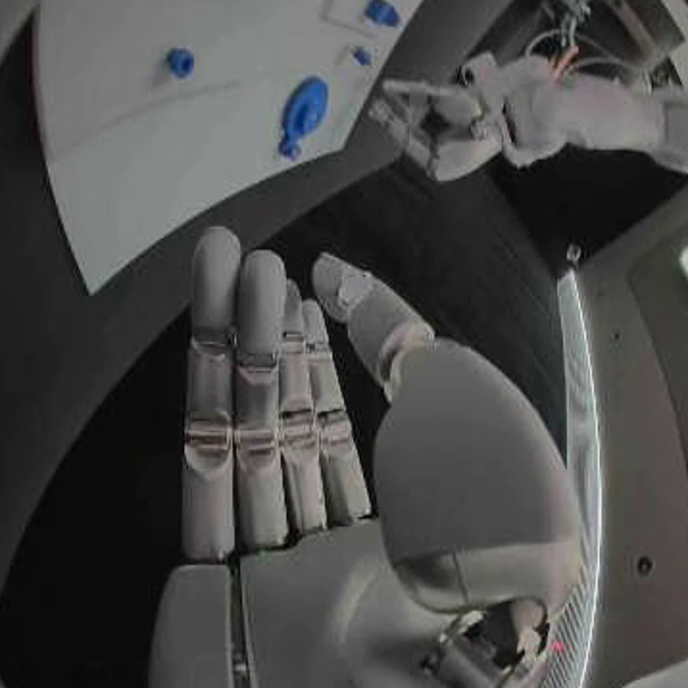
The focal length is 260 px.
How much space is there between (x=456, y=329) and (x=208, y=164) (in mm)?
1123

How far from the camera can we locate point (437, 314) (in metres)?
1.09

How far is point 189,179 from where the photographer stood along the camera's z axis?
7.78 inches

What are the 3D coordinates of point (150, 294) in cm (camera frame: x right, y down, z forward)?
(-22.0, -4.8, 24.9)

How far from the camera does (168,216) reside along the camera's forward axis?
0.667 ft

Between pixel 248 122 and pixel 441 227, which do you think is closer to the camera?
pixel 248 122

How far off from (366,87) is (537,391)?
169.5cm

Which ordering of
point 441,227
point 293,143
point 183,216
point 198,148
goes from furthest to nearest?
point 441,227 > point 293,143 > point 183,216 > point 198,148

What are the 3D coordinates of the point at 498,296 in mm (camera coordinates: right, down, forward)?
(988, -262, 1467)

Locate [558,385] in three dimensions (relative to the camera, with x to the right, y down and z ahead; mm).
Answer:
(1691, 231, 1586)

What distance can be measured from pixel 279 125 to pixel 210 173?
0.09 m

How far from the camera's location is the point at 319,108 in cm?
24.6

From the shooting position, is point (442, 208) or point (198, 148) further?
point (442, 208)

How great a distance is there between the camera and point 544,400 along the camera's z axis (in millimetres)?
1380

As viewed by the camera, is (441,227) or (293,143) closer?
(293,143)

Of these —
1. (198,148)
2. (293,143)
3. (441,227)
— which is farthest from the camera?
(441,227)

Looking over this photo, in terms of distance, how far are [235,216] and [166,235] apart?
104 millimetres

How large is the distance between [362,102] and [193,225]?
0.28 metres

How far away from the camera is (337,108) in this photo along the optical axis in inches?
11.94

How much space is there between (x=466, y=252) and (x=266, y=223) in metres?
1.39

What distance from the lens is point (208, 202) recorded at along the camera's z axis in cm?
24.2

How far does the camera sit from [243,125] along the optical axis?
0.21 meters

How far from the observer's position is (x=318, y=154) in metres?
0.36
